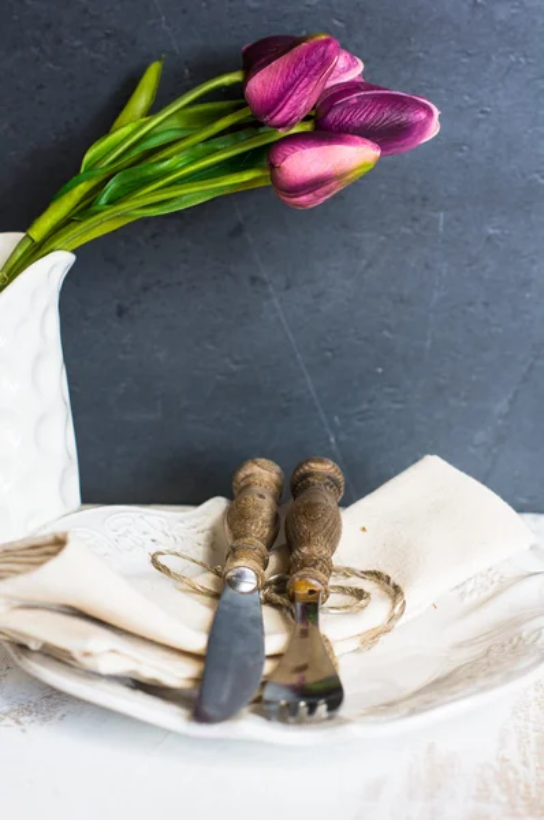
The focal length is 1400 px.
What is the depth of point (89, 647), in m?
0.66
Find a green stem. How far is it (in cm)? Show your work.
Pixel: (138, 201)
Edge pixels: (34, 258), (261, 168)
Span in the image = sqrt((261 - 34)^2 + (258 - 168)^2) = 244 px
Physical span: about 13.8 cm
Depth = focal length * physical span / span in the image = 1400 * 13.8 / 244 = 79.2 cm
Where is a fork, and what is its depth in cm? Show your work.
Pixel: (306, 592)
Edge pixels: (301, 720), (320, 458)
Span in the image = sqrt((320 - 301)^2 + (720 - 458)^2) = 263 px
Physical span: about 13.8 cm
Depth = focal length * physical span / span in the image = 1400 * 13.8 / 263 = 73.5 cm
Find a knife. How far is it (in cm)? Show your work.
Pixel: (241, 595)
Edge pixels: (219, 720), (263, 458)
Span in the image = sqrt((263 - 219)^2 + (720 - 458)^2) = 266 px
Physical span: about 13.8 cm
Depth = focal length * physical span / span in the image = 1400 * 13.8 / 266 = 72.6 cm
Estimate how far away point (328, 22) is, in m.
0.86
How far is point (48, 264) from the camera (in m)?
0.79
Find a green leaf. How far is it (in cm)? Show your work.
Pixel: (164, 168)
Edge pixels: (89, 209), (254, 129)
Span in the image = sqrt((254 - 89)^2 + (209 - 129)^2) = 183 px
Physical span: about 10.5 cm
Depth = focal length * physical span / span in the image = 1400 * 10.5 / 183 = 80.3 cm
